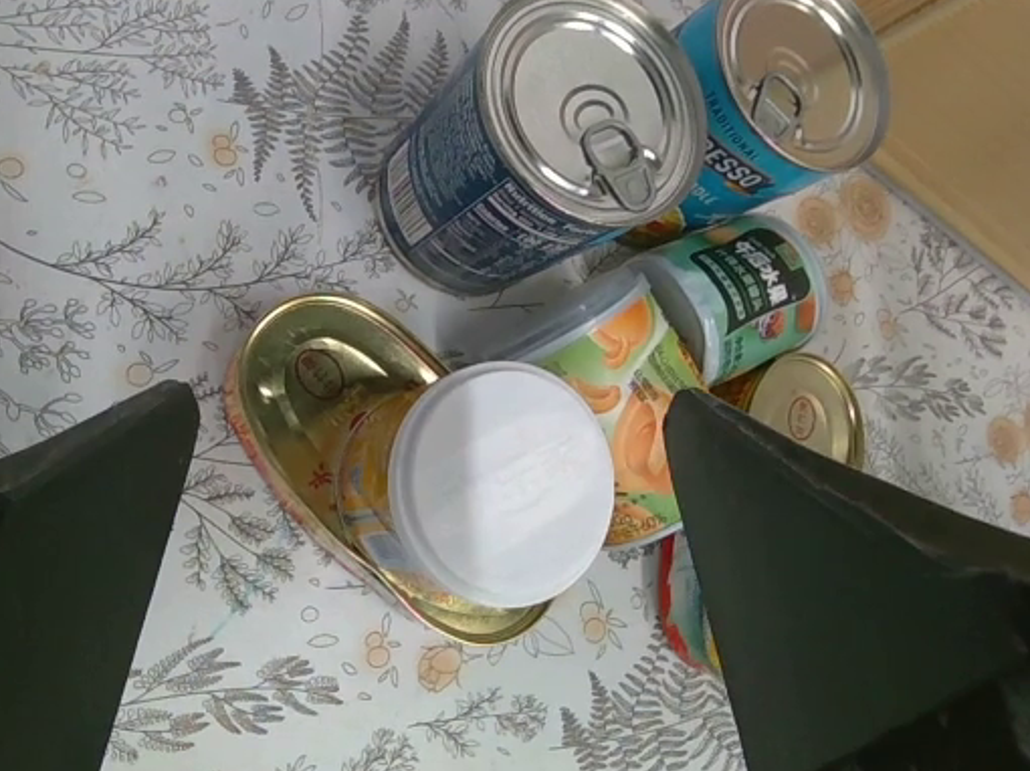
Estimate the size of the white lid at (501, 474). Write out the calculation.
True span: about 6.4 cm
Endpoints: (501, 362), (501, 606)
Span in pixels = 606 - 362 = 244 px
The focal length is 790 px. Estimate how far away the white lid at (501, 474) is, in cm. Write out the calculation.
Distance = focal length * true span / span in pixels = 790 * 6.4 / 244 = 20.7 cm
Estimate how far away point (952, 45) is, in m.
0.360
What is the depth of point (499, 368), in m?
0.219
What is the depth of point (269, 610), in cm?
28.9
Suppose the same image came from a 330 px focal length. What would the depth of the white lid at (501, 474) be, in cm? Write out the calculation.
Distance = focal length * true span / span in pixels = 330 * 6.4 / 244 = 8.7 cm
